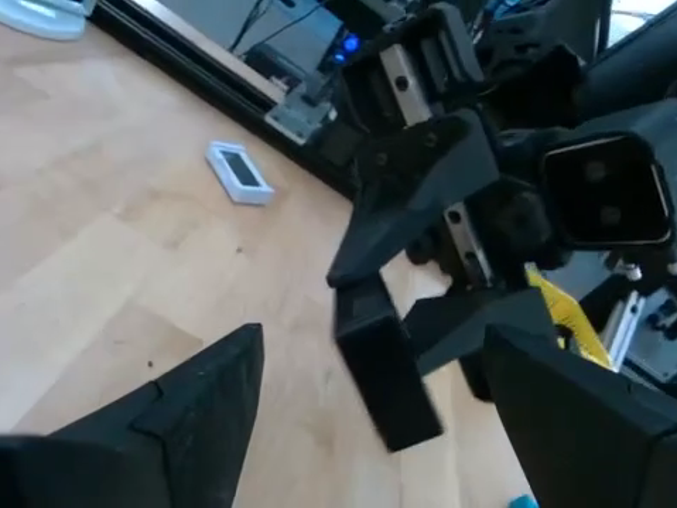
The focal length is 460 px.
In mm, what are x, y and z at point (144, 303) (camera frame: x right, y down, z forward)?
(-107, 27, 250)

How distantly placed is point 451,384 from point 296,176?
251 millimetres

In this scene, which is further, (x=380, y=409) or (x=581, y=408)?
(x=380, y=409)

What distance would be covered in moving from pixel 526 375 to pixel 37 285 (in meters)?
0.23

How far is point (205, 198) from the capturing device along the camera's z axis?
0.35m

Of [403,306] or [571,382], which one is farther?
[403,306]

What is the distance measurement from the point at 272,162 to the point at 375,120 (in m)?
0.27

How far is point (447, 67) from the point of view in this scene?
0.600ft

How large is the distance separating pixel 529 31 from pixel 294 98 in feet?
1.13

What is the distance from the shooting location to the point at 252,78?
554 millimetres

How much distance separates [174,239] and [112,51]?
251mm

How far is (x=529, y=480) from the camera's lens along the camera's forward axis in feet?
0.29

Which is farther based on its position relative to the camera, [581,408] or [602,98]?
[602,98]

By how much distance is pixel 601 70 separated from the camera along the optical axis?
0.22m

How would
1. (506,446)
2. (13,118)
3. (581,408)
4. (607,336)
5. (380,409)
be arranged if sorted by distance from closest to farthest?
(581,408) < (380,409) < (13,118) < (506,446) < (607,336)

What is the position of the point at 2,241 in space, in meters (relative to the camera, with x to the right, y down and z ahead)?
(-0.170, -0.006, 0.226)

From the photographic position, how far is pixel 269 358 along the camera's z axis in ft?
0.90

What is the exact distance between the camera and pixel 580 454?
7.3cm

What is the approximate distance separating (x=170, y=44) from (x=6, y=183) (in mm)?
289

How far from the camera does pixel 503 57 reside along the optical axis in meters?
0.26

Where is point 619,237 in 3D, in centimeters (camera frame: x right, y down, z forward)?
(11.0, -0.7, 18.0)

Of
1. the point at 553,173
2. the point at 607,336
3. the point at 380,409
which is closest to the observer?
the point at 380,409

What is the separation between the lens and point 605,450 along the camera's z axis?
0.07 metres
